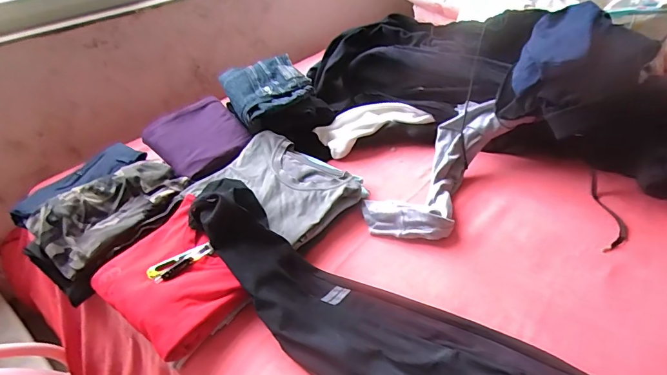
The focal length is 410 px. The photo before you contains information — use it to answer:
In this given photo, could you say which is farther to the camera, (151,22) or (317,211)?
(151,22)

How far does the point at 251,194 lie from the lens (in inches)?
28.07

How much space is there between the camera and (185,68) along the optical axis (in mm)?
1262

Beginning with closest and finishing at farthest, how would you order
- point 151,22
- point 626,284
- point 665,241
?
point 626,284
point 665,241
point 151,22

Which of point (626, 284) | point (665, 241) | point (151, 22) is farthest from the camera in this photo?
point (151, 22)

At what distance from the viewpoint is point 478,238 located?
0.726 meters

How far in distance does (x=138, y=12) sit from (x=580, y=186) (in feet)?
3.850

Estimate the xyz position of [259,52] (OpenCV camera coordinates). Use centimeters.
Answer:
(-26.1, -47.7, 143.5)

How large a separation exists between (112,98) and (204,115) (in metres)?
0.400

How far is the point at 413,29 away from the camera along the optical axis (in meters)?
1.044

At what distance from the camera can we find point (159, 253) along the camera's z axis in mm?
660

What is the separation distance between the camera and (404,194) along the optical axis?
2.789ft

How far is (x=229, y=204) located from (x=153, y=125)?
41.6 centimetres

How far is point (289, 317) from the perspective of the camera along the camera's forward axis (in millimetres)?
583

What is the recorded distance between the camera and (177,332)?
1.808 feet

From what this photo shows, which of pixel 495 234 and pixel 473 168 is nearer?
pixel 495 234

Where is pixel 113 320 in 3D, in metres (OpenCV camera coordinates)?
(-0.372, 0.225, 0.686)

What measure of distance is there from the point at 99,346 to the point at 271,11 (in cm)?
113.5

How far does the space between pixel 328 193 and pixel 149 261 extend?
32.5 centimetres

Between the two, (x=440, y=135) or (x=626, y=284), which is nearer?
(x=626, y=284)

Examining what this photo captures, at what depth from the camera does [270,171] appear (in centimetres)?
81.7

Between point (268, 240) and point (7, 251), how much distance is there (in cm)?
75.4

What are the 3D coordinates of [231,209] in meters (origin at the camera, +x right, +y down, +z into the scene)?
(-0.157, 0.033, 0.625)
